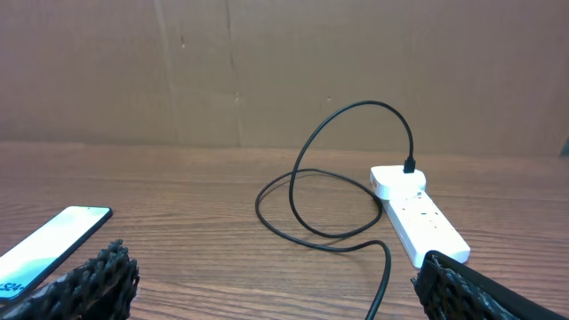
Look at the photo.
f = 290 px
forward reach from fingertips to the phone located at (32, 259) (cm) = 19
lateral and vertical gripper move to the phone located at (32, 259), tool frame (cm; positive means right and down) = -30, 18
